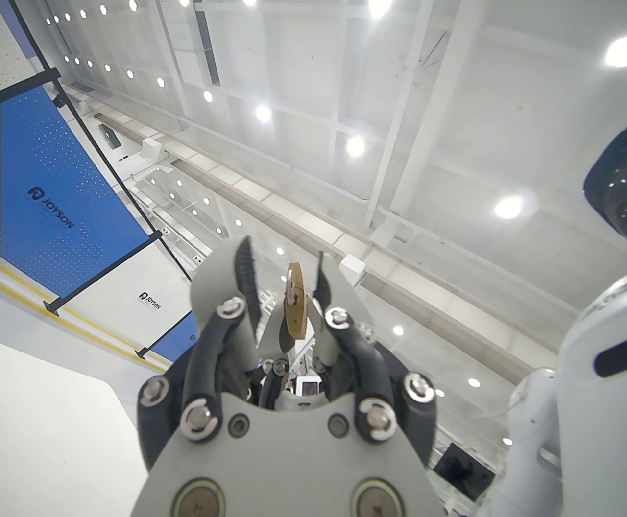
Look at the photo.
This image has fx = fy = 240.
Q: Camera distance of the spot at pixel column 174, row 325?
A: approx. 328.5 centimeters
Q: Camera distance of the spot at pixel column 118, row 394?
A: approx. 187.1 centimeters
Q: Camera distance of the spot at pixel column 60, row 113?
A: approx. 137.3 centimeters
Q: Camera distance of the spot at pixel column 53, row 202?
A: approx. 159.3 centimeters
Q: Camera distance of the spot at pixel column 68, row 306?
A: approx. 204.6 centimeters
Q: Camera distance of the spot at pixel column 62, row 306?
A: approx. 200.3 centimeters
